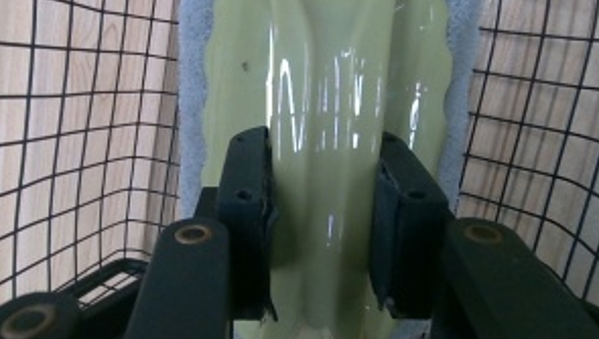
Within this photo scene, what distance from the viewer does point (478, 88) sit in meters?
0.141

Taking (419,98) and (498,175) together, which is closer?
(419,98)

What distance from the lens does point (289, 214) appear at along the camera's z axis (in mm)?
86

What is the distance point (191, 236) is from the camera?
73 millimetres

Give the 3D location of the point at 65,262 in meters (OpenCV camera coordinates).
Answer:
(-0.109, 0.043, 0.199)

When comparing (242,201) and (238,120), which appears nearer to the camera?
(242,201)

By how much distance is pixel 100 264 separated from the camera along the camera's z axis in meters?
0.191

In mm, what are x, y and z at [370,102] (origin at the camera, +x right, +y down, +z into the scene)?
(13, -13, 83)

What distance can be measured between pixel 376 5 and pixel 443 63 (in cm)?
2.4

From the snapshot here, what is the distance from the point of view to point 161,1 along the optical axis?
0.527 feet

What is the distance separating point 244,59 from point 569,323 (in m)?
0.072

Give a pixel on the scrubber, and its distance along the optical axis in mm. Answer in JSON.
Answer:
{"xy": [329, 100], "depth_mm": 82}

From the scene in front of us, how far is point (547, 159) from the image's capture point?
0.463 ft

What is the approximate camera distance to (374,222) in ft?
0.286

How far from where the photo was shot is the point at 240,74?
95 millimetres

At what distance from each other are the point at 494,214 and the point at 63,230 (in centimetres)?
17.7

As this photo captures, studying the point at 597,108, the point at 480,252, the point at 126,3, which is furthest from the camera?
the point at 126,3
